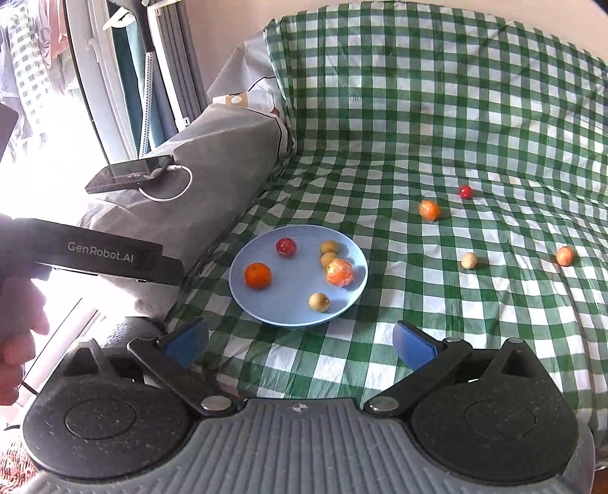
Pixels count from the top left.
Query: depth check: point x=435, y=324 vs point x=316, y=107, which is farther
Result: point x=316, y=107
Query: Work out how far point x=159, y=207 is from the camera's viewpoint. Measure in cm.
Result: about 35.3 centimetres
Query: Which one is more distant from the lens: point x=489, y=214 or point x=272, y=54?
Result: point x=272, y=54
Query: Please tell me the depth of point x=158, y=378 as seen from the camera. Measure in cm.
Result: about 6.5 centimetres
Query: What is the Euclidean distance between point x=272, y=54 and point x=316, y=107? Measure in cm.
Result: about 18.7 centimetres
